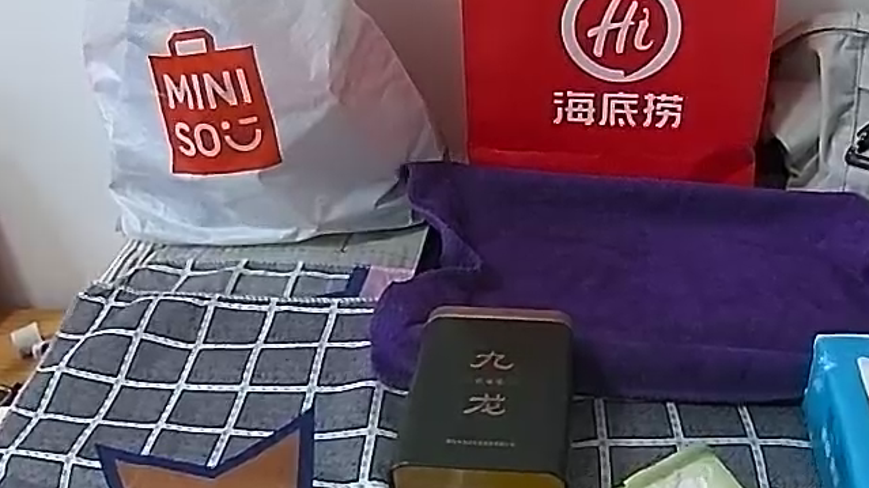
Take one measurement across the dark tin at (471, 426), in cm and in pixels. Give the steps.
Actual span ~ 8.0 cm
Opposite edges: (397, 423), (569, 431)
Span in the image = sqrt((569 - 397)**2 + (431 - 423)**2) = 172 px
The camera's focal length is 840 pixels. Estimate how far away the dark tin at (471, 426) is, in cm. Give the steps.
Depth = focal length * actual span / span in the image = 840 * 8.0 / 172 = 39.1 cm
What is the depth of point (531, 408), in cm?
39.1
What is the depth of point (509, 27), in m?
0.576
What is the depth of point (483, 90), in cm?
60.8
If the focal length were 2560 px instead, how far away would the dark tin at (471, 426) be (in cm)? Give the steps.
Depth = focal length * actual span / span in the image = 2560 * 8.0 / 172 = 119.1 cm
